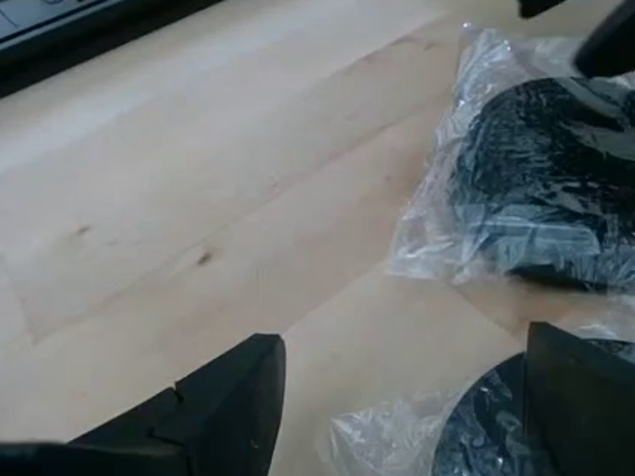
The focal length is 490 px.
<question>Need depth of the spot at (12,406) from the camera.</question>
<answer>about 0.129 metres</answer>
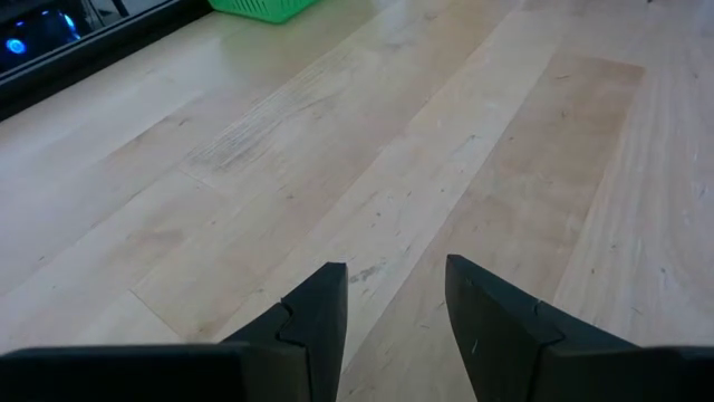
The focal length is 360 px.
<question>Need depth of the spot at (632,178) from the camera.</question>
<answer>about 0.148 metres</answer>
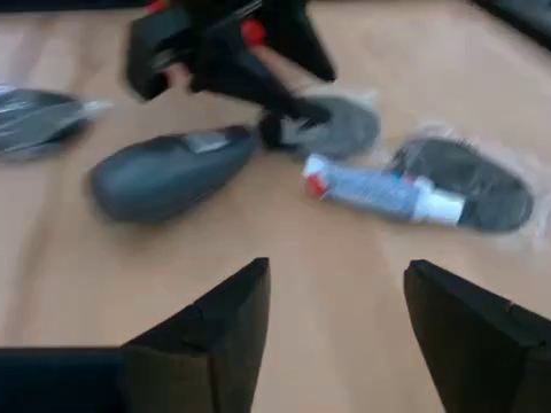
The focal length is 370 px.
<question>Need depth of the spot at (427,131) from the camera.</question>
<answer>about 0.320 metres</answer>
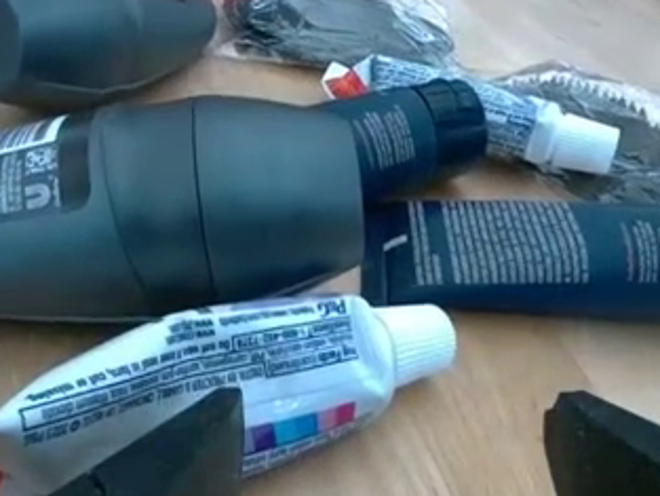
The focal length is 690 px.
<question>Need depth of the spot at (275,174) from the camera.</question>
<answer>about 0.133 metres</answer>
